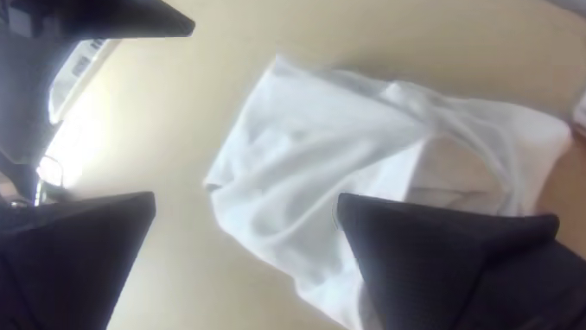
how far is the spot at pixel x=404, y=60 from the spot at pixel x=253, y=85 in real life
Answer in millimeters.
189 millimeters

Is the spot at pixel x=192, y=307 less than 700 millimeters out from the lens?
yes

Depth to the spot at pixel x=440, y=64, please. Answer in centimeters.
27.5 centimeters

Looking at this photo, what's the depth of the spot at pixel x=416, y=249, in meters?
0.068 meters

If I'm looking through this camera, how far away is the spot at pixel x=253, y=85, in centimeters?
36.7 centimeters

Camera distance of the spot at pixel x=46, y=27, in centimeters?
10.5 centimeters

